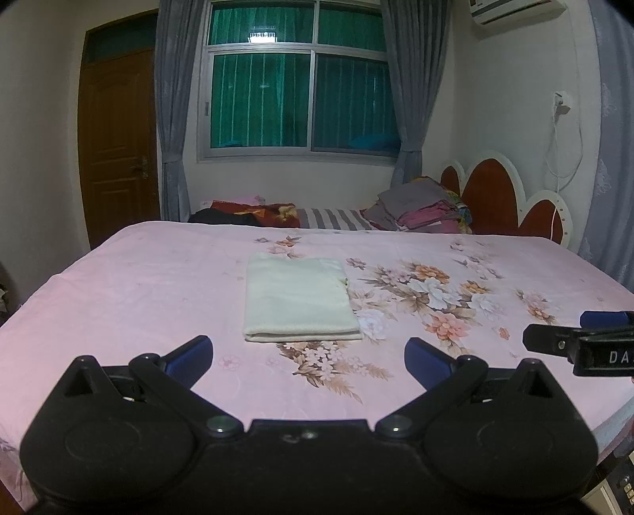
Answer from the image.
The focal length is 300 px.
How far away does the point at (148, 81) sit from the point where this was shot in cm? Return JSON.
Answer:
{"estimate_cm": 176}
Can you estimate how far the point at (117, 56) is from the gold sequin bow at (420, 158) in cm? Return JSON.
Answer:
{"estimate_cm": null}
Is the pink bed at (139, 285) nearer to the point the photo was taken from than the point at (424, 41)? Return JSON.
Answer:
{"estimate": true}
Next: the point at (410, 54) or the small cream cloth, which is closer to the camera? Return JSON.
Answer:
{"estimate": "small cream cloth"}
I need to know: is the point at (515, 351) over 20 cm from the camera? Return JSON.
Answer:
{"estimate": true}
